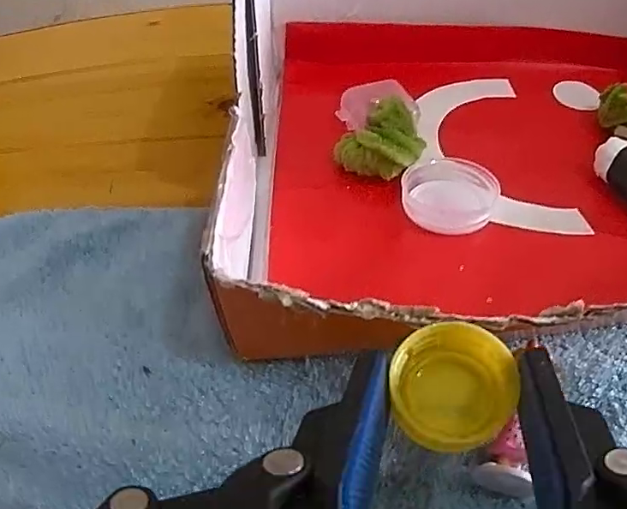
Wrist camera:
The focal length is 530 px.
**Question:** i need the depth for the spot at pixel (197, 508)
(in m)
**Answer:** 0.08m

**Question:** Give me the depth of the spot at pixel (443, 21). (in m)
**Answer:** 0.29m

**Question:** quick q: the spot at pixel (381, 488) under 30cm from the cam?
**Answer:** Yes

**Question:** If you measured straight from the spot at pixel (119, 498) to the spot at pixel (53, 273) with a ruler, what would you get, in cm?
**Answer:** 16cm

